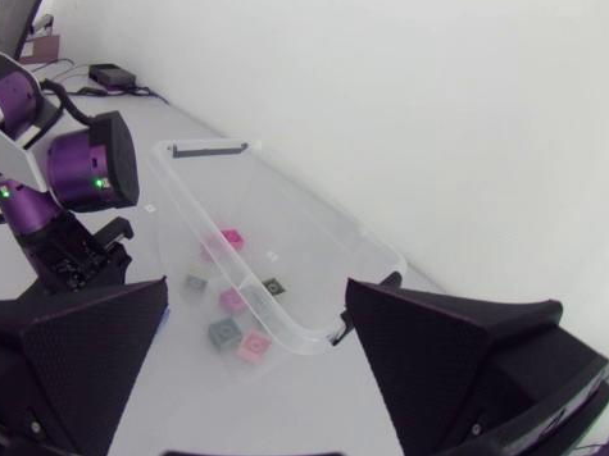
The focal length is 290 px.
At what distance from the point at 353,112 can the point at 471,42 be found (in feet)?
1.05

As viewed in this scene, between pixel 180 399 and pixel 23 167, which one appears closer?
pixel 23 167

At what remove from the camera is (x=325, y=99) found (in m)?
0.64

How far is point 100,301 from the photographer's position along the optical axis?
0.05 m

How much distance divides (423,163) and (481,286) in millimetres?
328

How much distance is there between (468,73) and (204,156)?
53.1 cm

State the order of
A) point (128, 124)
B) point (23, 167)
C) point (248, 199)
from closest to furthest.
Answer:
point (23, 167)
point (248, 199)
point (128, 124)

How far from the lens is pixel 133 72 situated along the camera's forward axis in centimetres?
90.7

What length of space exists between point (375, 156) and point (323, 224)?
331 millimetres

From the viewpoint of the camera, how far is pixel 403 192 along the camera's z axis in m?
0.63

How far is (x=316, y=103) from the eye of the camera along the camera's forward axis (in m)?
0.65

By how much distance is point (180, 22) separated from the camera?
72.3 cm

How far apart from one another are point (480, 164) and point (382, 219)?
0.27 meters

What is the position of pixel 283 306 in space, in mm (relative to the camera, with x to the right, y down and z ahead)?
(-29, 120, 434)

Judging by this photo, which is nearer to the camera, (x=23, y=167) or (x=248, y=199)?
(x=23, y=167)

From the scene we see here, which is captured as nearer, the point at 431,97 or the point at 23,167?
the point at 23,167

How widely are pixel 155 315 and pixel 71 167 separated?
0.14 m

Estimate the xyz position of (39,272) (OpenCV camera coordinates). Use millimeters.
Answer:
(-218, 42, 167)

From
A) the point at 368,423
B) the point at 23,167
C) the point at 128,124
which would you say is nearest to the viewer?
the point at 23,167

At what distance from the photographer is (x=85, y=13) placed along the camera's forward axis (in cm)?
94.9

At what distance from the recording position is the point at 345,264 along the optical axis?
1.176 feet

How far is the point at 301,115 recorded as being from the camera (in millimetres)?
677

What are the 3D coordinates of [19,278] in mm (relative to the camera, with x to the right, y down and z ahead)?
(-369, 77, 243)
